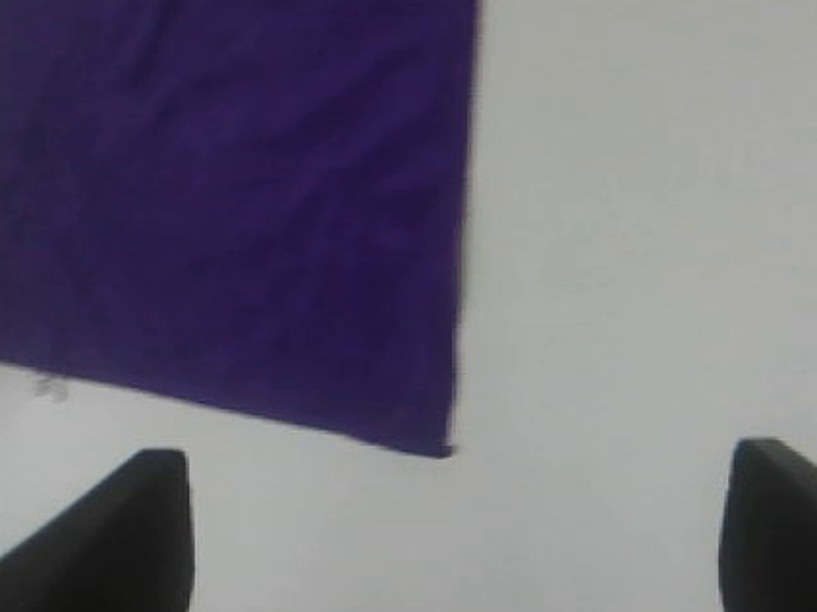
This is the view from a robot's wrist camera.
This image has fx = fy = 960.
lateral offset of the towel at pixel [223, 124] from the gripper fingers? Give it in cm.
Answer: left 9.4 centimetres
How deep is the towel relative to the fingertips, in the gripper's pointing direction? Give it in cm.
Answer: about 32.1 centimetres
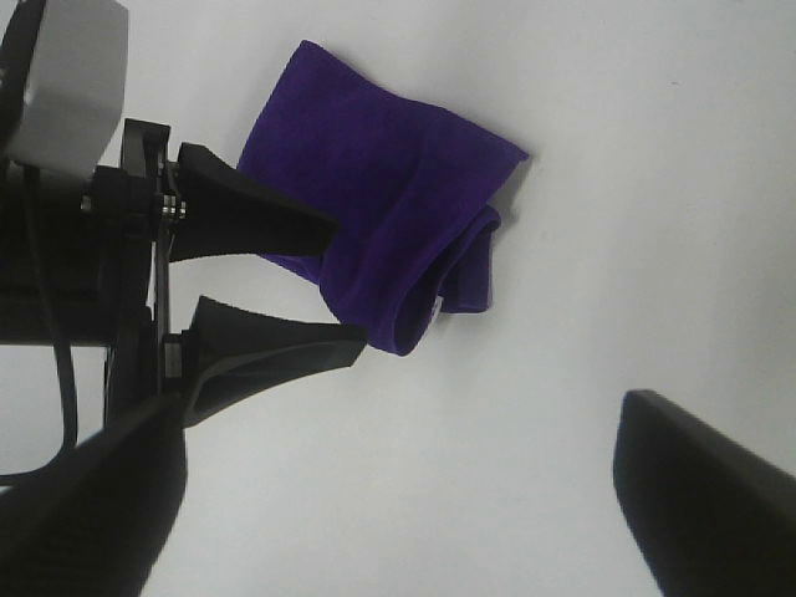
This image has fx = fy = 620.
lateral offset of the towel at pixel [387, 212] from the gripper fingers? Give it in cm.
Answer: left 0.1 centimetres
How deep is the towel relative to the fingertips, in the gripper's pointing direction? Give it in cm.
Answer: about 27.5 centimetres
